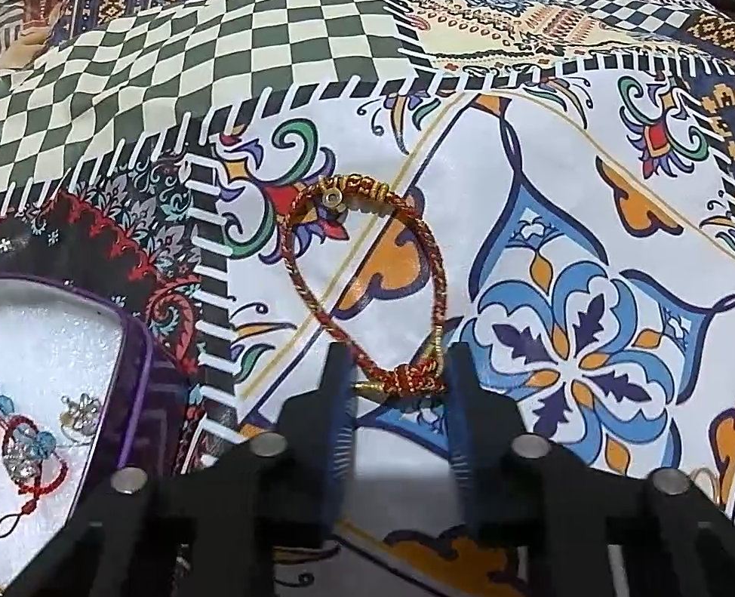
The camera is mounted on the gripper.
pixel (589, 226) z distance from camera - 0.136m
pixel (589, 253) z distance from camera - 0.135m
pixel (438, 111) z distance from camera - 0.138m
pixel (207, 141) z distance from camera - 0.145m
